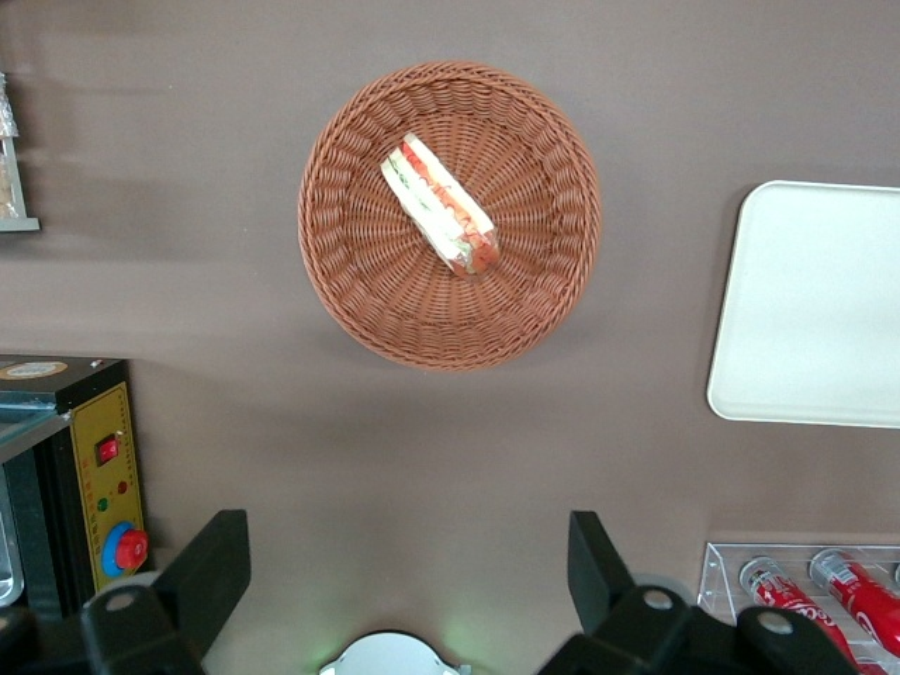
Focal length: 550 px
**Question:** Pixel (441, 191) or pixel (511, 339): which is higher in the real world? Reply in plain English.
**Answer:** It's pixel (441, 191).

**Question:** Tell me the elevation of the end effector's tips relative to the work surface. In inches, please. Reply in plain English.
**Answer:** The drop is 17.7 inches.

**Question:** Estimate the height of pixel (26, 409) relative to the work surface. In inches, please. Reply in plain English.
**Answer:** Its height is 4.8 inches.

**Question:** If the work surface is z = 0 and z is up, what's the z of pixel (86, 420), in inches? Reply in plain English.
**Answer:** It's 3.3 inches up.

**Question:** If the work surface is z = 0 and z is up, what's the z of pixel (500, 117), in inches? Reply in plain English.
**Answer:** It's 0.9 inches up.

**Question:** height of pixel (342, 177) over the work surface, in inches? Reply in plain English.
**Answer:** It's 0.9 inches up.

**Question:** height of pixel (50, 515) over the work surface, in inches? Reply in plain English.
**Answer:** Its height is 5.1 inches.

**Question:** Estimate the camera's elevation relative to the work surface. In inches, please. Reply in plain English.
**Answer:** The camera is at 23.5 inches.

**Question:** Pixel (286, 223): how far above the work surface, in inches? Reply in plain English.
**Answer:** It's 0.0 inches up.

